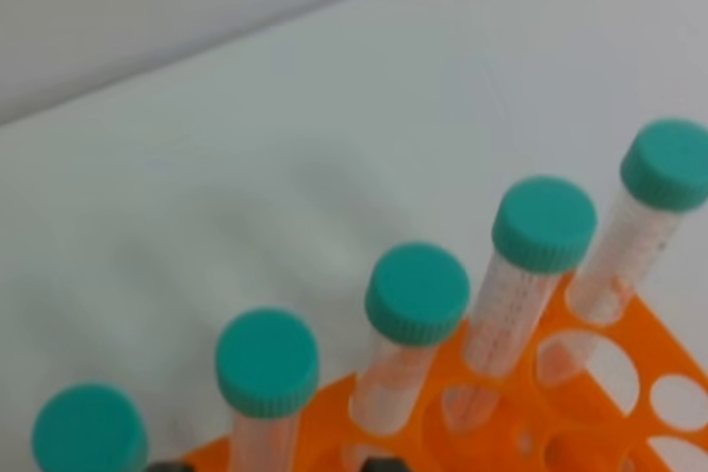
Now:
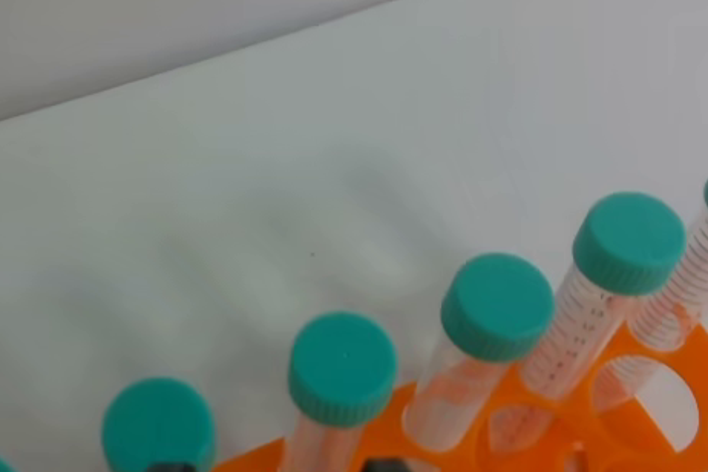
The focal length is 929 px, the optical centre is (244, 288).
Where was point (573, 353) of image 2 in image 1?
[506, 332]
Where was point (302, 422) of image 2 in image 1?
[236, 416]
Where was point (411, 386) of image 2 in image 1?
[352, 376]
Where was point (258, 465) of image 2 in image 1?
[209, 461]
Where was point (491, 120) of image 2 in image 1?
[438, 107]
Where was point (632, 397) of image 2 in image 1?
[582, 369]
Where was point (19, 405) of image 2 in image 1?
out of view
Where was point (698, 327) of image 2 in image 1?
[634, 299]
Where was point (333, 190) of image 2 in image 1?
[285, 186]
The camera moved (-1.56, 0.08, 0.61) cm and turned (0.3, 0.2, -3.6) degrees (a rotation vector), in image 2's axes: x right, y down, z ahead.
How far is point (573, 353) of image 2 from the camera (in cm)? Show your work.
Same point in image 1: (506, 332)
Lens distortion: small
Corrected for the turn = (506, 332) rotated by (-0.3, -0.2, 3.6) degrees = (499, 353)
Disparity in x = 499 - 573 = -74 px
Pixels from centre = 499 - 244 = 255 px
Depth = (focal length · move right - pixels from centre · move ahead) / disparity = (929 · (-1.56) - 255 · 0.61) / (-74) = (-1449.24 - 155.55) / (-74) = -1604.79 / (-74) = 21.7 cm
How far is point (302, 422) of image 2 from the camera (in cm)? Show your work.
Same point in image 1: (236, 416)
Lens distortion: small
Corrected for the turn = (236, 416) rotated by (-0.3, -0.2, 3.6) degrees = (225, 420)
Disparity in x = 225 - 302 = -77 px
Pixels from centre = 225 - 244 = -19 px
Depth = (focal length · move right - pixels from centre · move ahead) / disparity = (929 · (-1.56) - (-19) · 0.61) / (-77) = (-1449.24 - (-11.59)) / (-77) = -1437.65 / (-77) = 18.7 cm
